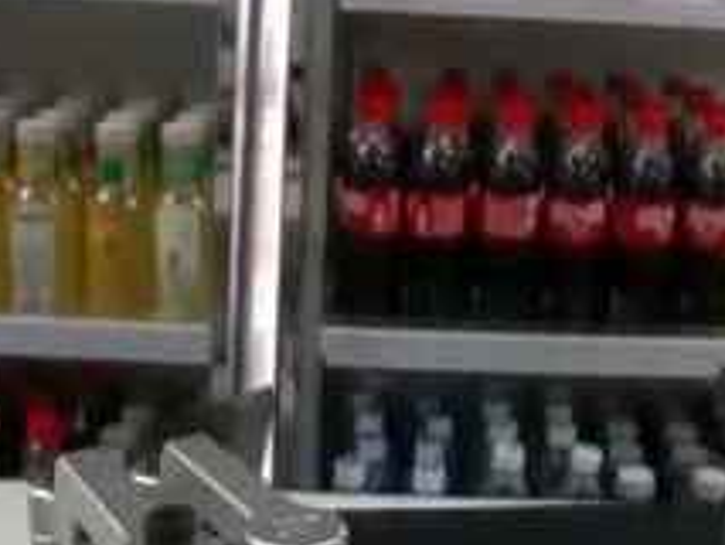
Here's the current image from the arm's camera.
farther item, pixel (427, 461) vs pixel (260, 263) ... Pixel (427, 461).
nearest to cam (pixel (702, 165)|pixel (617, 424)) ... Pixel (702, 165).
measured distance pixel (314, 161) to pixel (42, 189) ... 28.3 centimetres.
